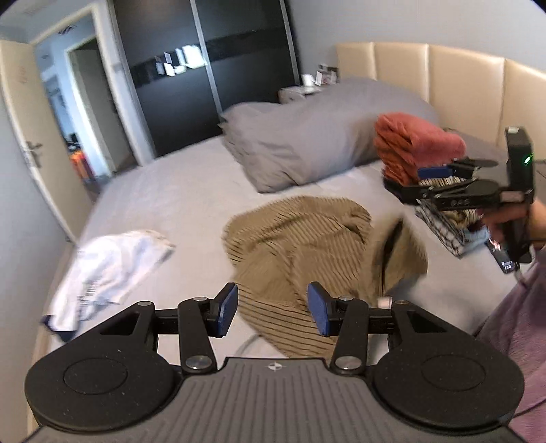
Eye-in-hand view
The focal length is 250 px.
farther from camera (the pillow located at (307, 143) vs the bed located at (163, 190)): the bed
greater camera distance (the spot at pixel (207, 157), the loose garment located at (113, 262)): the spot at pixel (207, 157)
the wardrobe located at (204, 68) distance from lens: 2050 millimetres
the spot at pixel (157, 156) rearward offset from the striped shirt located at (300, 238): 1653 millimetres
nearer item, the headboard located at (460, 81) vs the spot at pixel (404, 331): the spot at pixel (404, 331)
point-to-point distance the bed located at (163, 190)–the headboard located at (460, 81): 1569 millimetres
